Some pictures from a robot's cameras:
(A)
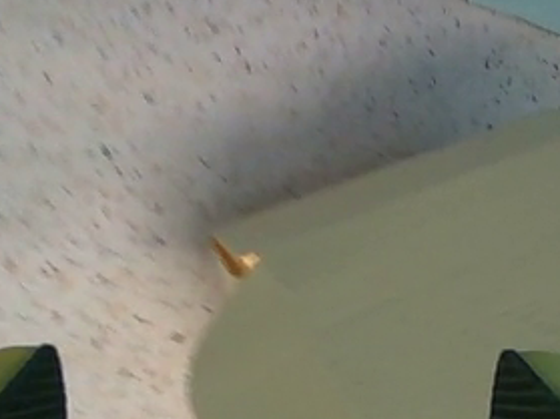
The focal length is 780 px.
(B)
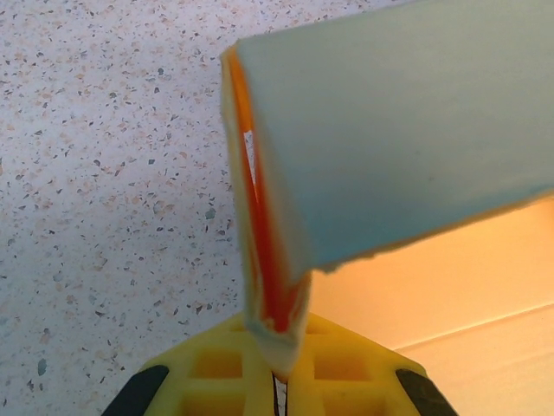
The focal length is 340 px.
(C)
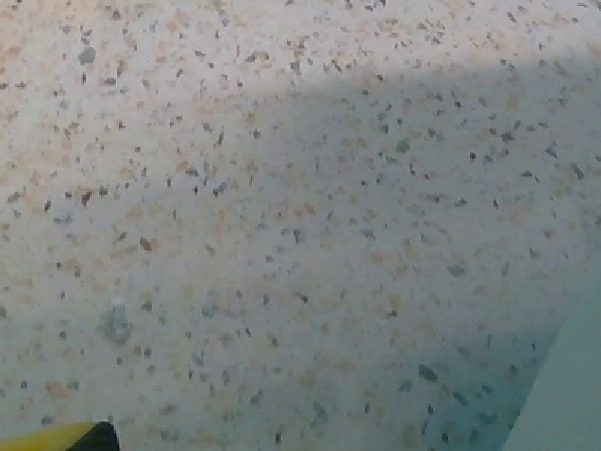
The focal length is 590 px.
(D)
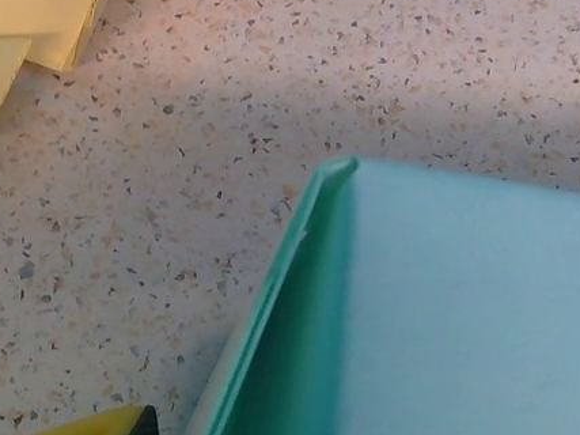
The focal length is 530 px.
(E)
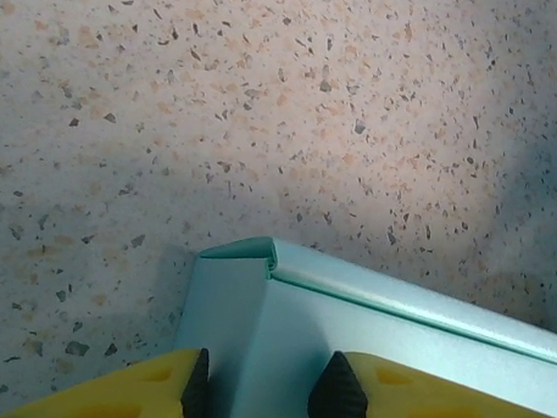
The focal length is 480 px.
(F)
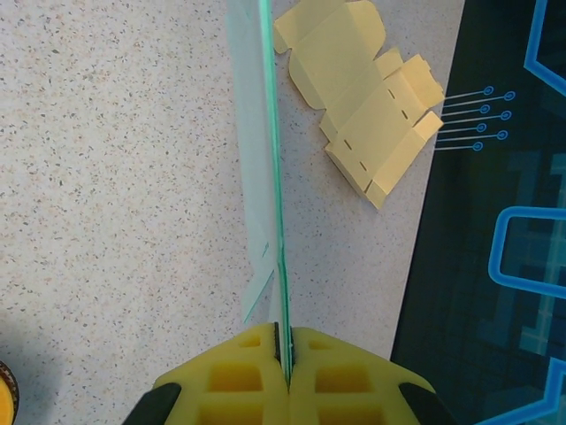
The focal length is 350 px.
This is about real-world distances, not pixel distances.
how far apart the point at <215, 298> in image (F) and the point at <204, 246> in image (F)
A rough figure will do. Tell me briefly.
Close to 3 inches.
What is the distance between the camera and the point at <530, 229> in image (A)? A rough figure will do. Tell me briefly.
Roughly 10 inches.
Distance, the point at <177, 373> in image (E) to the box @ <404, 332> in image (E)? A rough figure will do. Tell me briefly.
approx 2 inches
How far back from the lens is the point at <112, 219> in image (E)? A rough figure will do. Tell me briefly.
Somewhere near 5 inches.
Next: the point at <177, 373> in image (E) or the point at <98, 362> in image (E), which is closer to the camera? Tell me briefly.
The point at <177, 373> in image (E) is nearer.
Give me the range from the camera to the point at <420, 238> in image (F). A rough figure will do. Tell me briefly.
Maybe 27 inches.
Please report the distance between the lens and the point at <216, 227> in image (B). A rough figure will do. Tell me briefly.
Somewhere near 6 inches.
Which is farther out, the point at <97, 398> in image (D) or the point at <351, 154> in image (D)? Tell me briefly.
The point at <351, 154> in image (D), I'd say.
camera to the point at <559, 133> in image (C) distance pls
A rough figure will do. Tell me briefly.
Estimated at 6 inches.
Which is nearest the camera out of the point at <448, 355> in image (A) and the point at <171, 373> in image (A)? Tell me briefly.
The point at <448, 355> in image (A).
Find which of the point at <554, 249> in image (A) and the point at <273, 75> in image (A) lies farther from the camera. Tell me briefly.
The point at <273, 75> in image (A) is more distant.
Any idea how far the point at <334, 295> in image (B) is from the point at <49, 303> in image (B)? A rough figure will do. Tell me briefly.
Looks like 4 inches.
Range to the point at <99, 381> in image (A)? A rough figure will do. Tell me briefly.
Approximately 11 inches.
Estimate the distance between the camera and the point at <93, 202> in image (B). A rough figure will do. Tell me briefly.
I'd estimate 6 inches.
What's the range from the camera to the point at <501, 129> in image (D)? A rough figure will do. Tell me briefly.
Roughly 7 inches from the viewpoint.
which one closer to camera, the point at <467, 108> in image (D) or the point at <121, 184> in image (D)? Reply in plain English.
The point at <121, 184> in image (D), by the look of it.
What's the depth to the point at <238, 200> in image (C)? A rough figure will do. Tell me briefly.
Maybe 6 inches.
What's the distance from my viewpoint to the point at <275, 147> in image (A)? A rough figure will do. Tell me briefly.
Estimated at 13 inches.
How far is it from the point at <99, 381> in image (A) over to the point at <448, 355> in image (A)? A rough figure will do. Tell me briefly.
Around 5 inches.
